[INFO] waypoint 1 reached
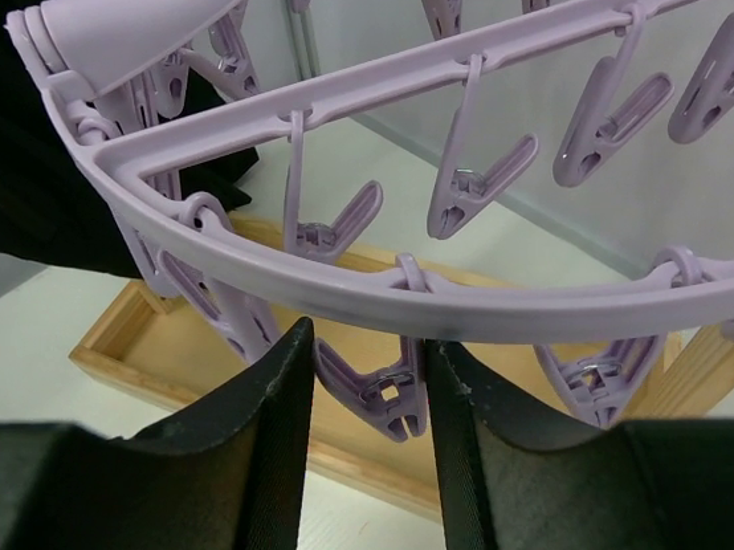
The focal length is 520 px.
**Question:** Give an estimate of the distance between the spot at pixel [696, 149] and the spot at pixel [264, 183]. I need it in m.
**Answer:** 0.530 meters.

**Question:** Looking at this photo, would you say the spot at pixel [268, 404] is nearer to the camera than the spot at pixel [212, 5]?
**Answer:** Yes.

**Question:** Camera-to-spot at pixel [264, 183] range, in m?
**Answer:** 0.743 meters.

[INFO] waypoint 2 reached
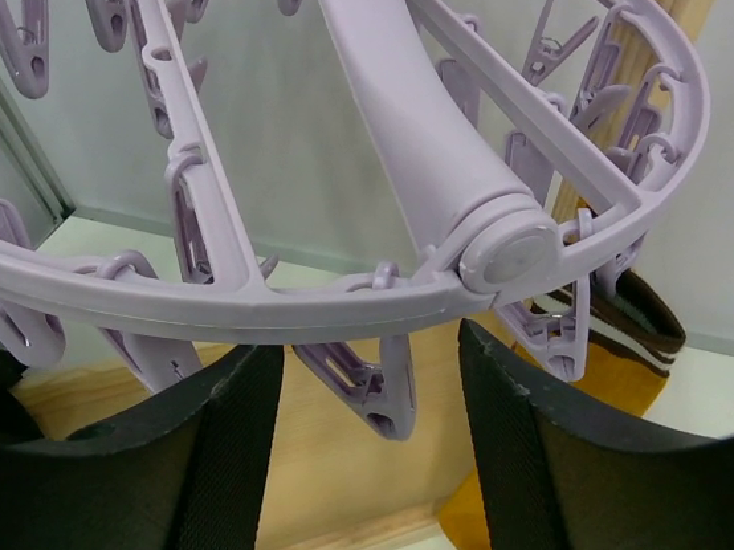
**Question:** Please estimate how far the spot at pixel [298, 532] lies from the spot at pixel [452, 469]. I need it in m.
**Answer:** 0.151 meters.

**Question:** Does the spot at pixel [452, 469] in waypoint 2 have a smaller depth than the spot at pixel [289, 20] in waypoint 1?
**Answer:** Yes.

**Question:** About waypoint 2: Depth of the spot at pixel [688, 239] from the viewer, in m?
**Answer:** 0.510 meters.

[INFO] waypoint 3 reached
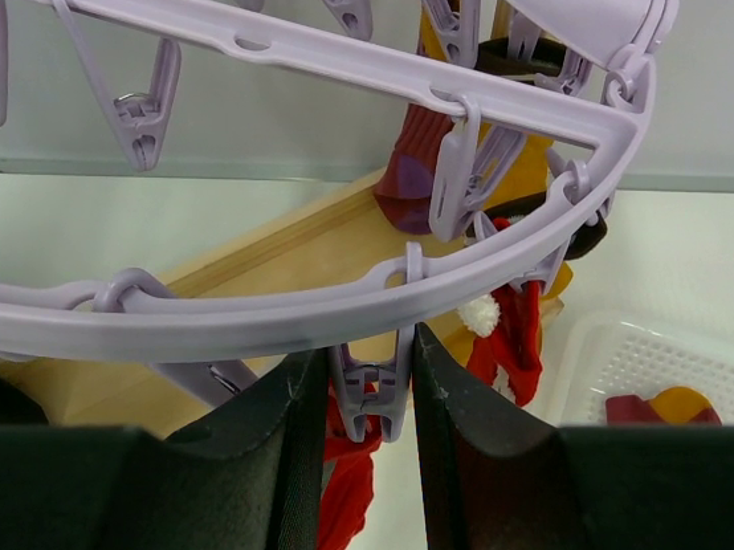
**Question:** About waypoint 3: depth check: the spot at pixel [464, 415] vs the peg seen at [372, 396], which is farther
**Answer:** The peg seen at [372, 396].

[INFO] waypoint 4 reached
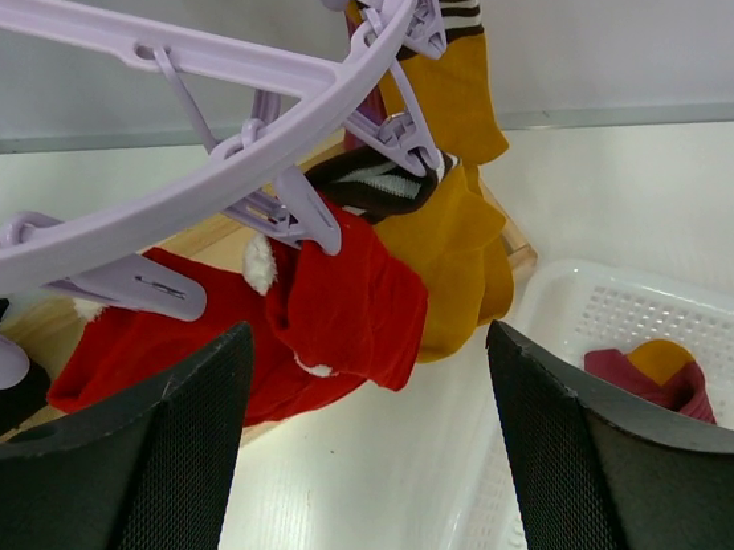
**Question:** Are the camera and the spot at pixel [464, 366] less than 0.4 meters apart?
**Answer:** No.

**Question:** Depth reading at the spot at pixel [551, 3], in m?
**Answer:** 0.460 meters.

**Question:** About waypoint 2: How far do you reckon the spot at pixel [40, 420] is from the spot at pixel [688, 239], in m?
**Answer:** 0.675 meters.

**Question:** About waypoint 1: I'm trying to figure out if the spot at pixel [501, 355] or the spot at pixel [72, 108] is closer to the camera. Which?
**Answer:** The spot at pixel [72, 108].

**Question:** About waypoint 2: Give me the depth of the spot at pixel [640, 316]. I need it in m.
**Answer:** 0.223 meters.

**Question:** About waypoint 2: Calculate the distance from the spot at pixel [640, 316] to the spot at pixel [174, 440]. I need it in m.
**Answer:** 0.209 meters.

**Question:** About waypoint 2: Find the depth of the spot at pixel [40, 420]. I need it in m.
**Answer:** 0.523 meters.

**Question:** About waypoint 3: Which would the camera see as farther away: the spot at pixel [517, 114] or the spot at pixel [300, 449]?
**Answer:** The spot at pixel [517, 114].

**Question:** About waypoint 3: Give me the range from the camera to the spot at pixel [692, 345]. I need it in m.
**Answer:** 0.423 meters.

